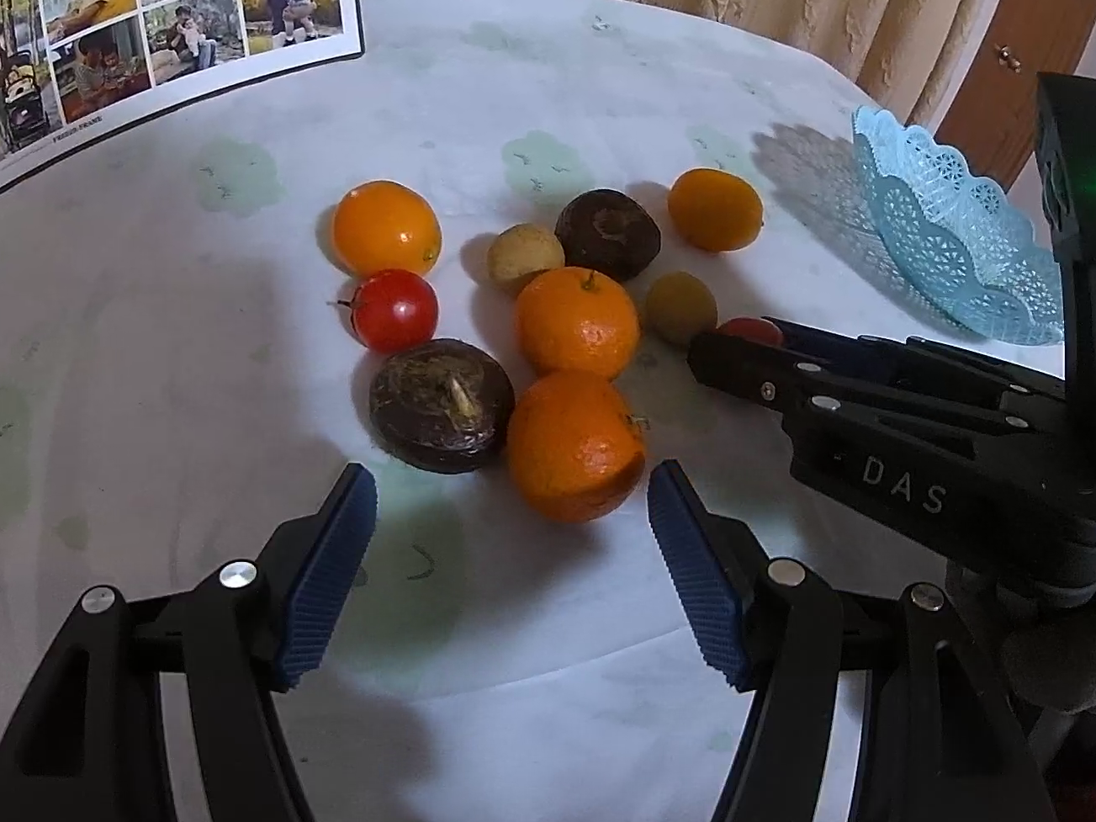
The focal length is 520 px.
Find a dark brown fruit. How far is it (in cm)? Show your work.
Position in the image: (440, 406)
Endpoints: (423, 468), (455, 340)
Span in pixels = √((455 − 423)² + (468 − 340)²) = 132 px
Physical span ≈ 3.5 cm
Distance = focal length × physical span / span in pixels = 520 × 3.5 / 132 = 13.8 cm
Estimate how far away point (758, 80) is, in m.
0.401
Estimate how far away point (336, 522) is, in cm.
8.8
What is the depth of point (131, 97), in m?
0.229
